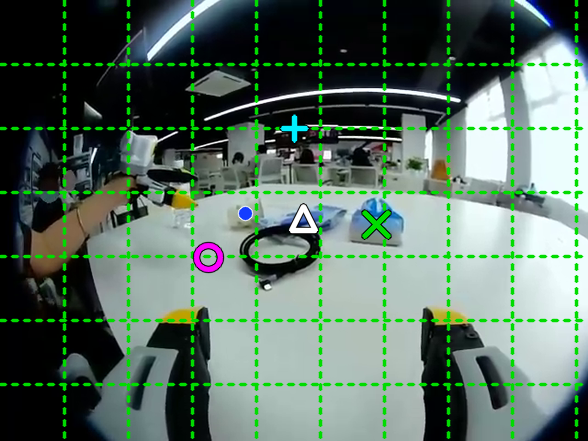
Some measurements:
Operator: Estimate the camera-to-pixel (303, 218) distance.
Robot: 44.3 cm
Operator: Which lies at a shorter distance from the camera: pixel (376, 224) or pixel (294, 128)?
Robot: pixel (376, 224)
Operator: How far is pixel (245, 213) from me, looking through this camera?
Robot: 42.8 cm
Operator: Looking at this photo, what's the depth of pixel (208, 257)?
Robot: 30.4 cm
